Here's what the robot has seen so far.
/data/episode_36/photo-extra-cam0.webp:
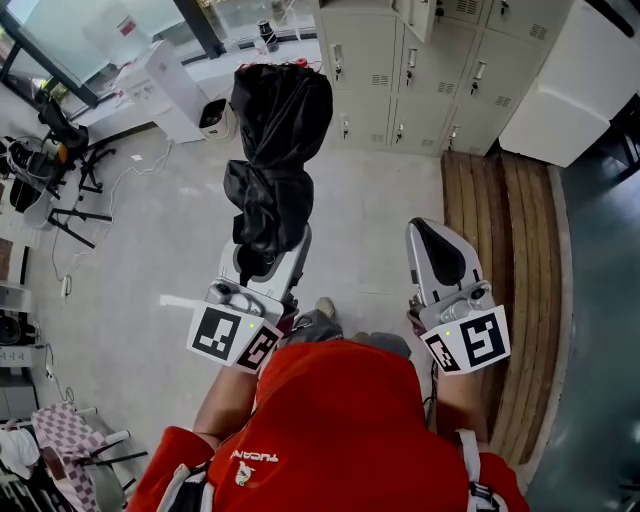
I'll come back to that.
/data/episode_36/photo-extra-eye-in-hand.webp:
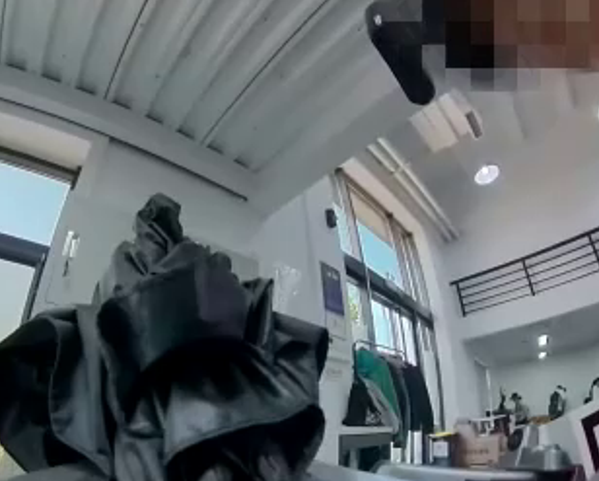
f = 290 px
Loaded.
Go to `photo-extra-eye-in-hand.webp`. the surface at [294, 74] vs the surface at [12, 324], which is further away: The surface at [294, 74]
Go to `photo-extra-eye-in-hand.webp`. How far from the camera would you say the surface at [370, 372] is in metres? Approximately 2.32 m
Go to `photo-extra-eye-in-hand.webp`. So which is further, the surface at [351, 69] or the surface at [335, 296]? The surface at [335, 296]
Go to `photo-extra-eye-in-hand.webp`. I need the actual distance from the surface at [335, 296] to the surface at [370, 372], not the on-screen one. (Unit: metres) Approximately 0.71 m
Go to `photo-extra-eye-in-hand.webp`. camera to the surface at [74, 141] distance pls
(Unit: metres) Approximately 1.42 m
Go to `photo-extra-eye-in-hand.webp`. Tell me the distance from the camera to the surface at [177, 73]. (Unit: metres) Approximately 1.62 m
